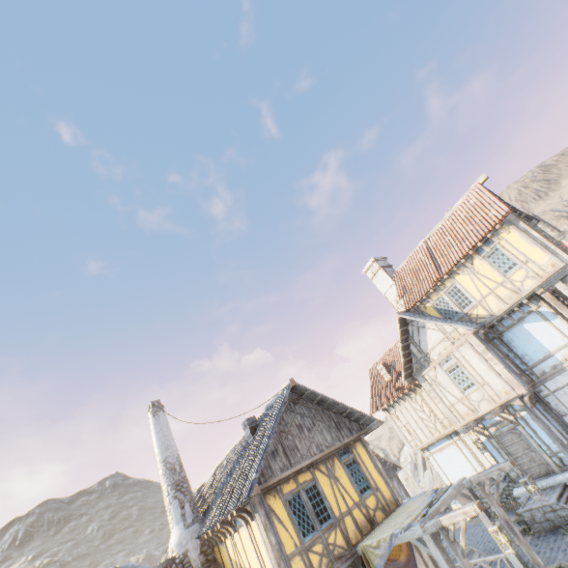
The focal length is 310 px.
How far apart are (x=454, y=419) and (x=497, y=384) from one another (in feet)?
9.82

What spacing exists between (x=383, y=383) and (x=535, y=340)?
9.62 meters

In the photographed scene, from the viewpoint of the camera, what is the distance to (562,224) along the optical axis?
6761 centimetres

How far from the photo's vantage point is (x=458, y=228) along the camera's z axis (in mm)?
16135

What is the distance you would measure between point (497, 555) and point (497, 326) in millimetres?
8896

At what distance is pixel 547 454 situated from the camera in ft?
40.0

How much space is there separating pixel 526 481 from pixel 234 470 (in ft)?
33.5

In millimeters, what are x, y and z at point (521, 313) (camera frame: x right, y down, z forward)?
(10619, 1357, 13524)

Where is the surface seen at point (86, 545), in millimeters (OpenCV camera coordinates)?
(-46625, 61980, 72586)

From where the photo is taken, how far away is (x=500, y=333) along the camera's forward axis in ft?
46.6

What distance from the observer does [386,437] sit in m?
77.0

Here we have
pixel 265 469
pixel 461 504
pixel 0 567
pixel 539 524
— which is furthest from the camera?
pixel 0 567

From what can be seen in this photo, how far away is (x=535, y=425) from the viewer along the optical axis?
41.1 feet

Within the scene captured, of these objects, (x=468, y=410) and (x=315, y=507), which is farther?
(x=468, y=410)

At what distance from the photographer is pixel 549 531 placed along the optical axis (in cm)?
1079

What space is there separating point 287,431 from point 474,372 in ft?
30.3

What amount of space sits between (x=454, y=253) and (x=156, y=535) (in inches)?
3650

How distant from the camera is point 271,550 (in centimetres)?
905

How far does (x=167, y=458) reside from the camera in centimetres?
1392

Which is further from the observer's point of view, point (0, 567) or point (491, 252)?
point (0, 567)

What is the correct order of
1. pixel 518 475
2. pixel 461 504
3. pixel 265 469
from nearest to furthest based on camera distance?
pixel 265 469 → pixel 518 475 → pixel 461 504

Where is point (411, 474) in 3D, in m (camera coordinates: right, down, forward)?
(20.32, 30.61, 48.02)

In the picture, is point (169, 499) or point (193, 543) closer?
point (193, 543)
